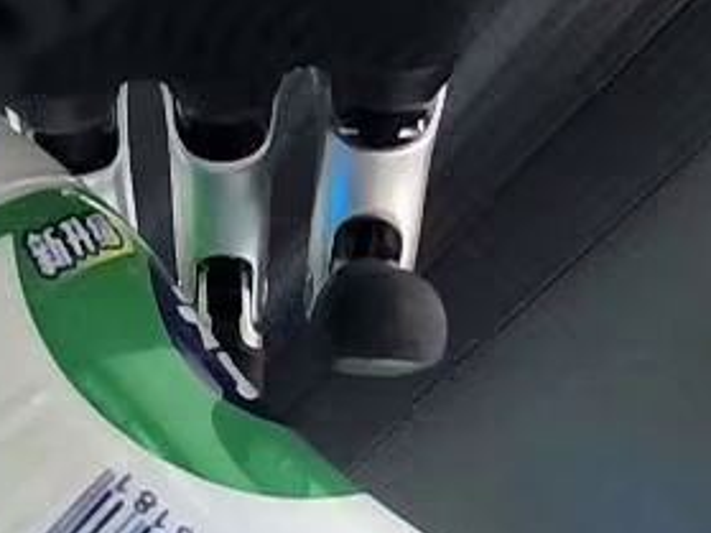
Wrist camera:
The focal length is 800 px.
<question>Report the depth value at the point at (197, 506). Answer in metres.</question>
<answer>0.078 metres.</answer>
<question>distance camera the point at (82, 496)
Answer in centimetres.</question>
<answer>7.7 centimetres.</answer>
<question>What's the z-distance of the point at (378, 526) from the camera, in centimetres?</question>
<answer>8.5 centimetres.</answer>
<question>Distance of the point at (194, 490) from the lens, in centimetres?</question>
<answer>7.8 centimetres.</answer>
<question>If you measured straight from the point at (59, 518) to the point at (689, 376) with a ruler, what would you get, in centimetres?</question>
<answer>39.6 centimetres.</answer>
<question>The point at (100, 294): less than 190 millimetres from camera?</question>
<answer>Yes.</answer>
